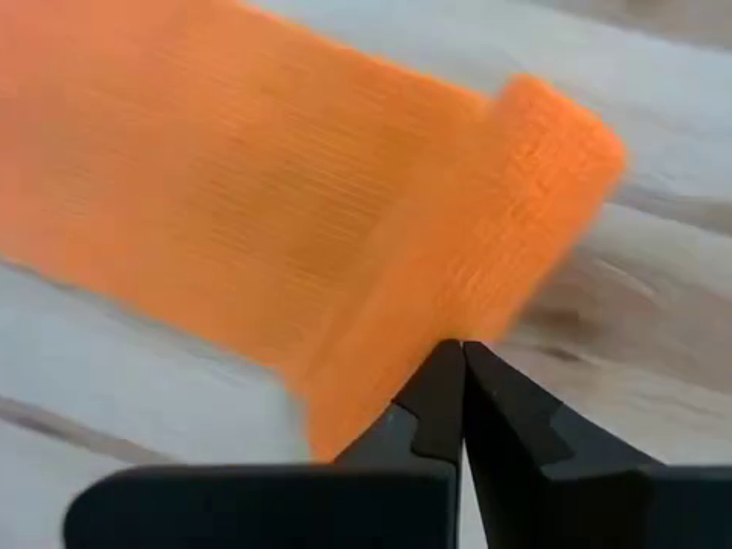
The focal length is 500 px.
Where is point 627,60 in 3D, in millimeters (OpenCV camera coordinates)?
(68, -56, 122)

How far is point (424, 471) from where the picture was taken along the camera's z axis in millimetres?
35

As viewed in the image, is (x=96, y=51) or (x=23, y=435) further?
(x=23, y=435)

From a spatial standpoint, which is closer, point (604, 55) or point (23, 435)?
point (604, 55)

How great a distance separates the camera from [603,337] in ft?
0.451

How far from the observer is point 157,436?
0.598 ft

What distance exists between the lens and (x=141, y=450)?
18.5cm

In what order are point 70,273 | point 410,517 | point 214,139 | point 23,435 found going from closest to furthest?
point 410,517
point 214,139
point 70,273
point 23,435

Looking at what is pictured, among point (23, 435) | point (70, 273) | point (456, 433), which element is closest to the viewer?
point (456, 433)

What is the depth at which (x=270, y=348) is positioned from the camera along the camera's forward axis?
16.2cm

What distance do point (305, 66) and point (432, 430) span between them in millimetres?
113

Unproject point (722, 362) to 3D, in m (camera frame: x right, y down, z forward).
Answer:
(0.102, 0.025, 0.131)

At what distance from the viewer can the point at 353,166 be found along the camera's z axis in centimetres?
14.3

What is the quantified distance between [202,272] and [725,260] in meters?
0.154

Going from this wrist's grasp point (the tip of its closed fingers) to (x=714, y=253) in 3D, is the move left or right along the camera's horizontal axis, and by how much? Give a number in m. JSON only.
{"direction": "right", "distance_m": 0.074}

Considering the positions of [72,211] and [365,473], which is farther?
[72,211]

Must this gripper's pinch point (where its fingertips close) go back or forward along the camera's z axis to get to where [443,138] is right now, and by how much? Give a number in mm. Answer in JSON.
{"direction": "forward", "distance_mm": 28}

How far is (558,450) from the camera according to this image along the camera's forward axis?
58 mm

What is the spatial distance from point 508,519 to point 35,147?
0.575ft

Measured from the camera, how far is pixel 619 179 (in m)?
0.126

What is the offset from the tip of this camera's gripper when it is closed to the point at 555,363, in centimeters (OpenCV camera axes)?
(3.6, 0.8, 3.5)

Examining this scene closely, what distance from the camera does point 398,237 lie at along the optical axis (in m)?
0.140

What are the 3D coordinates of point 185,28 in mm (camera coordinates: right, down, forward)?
(-52, -71, 148)

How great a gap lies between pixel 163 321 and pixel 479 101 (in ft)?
0.401

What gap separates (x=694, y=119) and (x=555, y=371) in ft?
0.258

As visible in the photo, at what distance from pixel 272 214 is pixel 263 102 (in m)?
0.032

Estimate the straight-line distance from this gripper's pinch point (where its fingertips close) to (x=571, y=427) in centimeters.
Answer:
4.4
